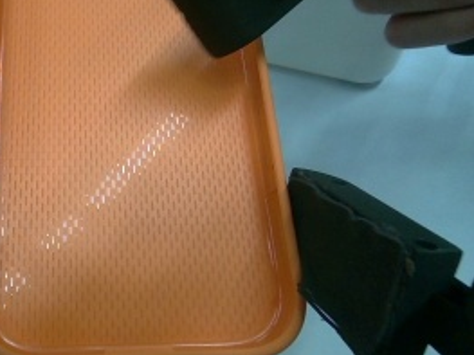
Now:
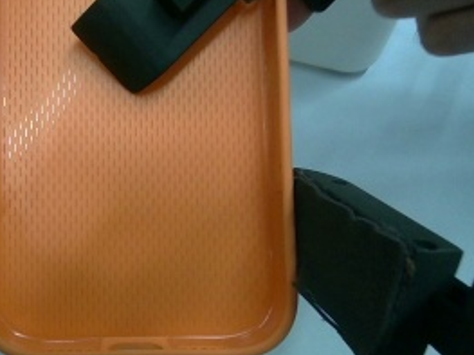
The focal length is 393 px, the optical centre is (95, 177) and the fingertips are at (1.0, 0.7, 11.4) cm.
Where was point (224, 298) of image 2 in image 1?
[230, 302]
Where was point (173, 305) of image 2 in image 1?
[179, 311]
